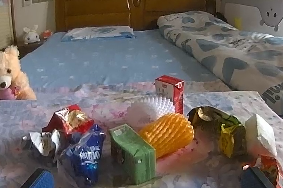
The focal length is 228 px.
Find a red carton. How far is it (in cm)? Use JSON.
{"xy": [170, 91], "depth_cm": 41.7}
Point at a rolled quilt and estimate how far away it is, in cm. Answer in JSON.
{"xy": [278, 69], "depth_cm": 72.9}
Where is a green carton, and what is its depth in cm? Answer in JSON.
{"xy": [133, 153], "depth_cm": 28.0}
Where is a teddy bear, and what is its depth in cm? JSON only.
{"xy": [4, 76], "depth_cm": 54.7}
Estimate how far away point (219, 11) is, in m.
2.318
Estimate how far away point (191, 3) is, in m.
2.306
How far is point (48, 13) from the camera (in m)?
2.255
